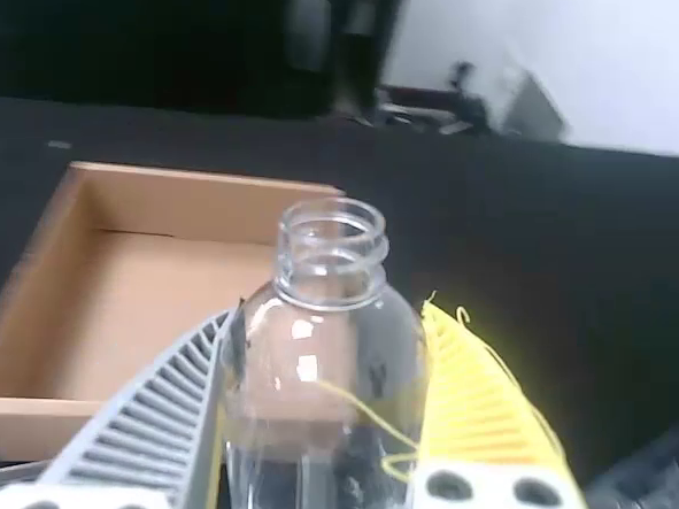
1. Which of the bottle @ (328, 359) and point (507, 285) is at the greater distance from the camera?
point (507, 285)
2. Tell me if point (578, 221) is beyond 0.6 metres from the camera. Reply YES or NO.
NO
